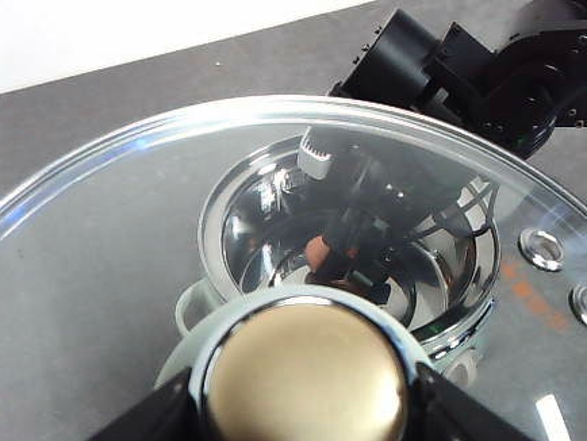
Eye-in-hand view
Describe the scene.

A clear glass lid with a metal rim and a gold-topped knob fills the foreground. Through it, a shiny metal pot with pale handles can be seen on a grey surface. A black robot arm reaches in from the upper right, and part of it is seen through the glass over the pot.

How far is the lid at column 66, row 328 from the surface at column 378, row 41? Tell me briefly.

Approximately 15.0 inches.

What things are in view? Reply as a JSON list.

["glass lid", "lid knob", "metal pot", "black robot arm", "grey surface"]

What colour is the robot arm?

Black

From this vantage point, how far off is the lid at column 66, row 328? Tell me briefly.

Estimated at 22.3 inches.

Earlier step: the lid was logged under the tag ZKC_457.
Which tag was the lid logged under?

ZKC_457

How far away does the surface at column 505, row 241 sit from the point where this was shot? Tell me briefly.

That's 9.4 inches.

